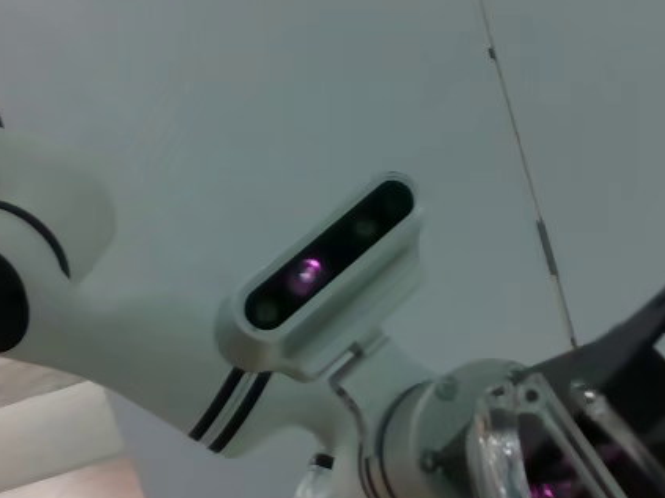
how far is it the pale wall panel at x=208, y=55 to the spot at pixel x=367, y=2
12.3 centimetres
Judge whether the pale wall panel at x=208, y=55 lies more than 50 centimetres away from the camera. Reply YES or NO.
YES
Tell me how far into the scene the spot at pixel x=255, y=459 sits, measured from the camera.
75.9 centimetres
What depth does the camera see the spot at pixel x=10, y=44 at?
71.8 centimetres
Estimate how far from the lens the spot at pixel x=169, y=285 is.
74.4 centimetres
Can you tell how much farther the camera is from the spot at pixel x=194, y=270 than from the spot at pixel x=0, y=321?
37.3 centimetres
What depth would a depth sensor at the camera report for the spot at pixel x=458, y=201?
71.2 centimetres
